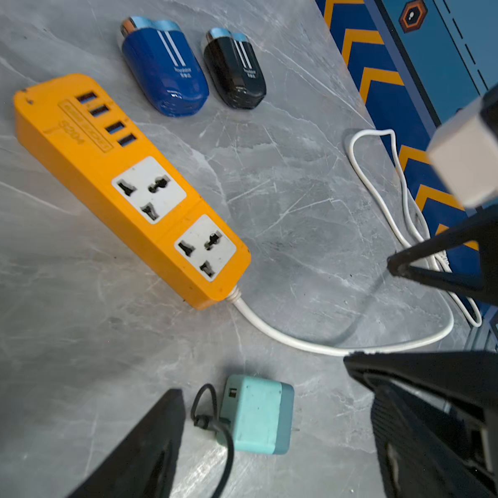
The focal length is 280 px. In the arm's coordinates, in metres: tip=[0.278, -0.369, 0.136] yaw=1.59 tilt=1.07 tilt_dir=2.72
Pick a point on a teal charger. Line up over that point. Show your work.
Teal charger: at (257, 400)
Where the gripper would land: (169, 396)
Offset right in the image ≈ 0.051 m
Offset up in the image ≈ -0.003 m
Image right, in the arm's axes = (cos(yaw), sin(yaw)) = (cos(1.59), sin(1.59)) = (-0.019, 1.000)
Image up, in the arm's axes = (-sin(yaw), cos(yaw)) = (-1.000, -0.019)
Move = offset right * image right + offset up * image up = 0.051 * (-0.019, 1.000) + (-0.003) * (-1.000, -0.019) = (0.002, 0.051) m
Goal = tip + move = (0.278, -0.369) + (0.002, 0.051) = (0.280, -0.318) m
Length of the move = sqrt(0.002^2 + 0.051^2) = 0.051 m
Lined up to begin with (within 0.02 m)? 0.051 >= 0.02, so no
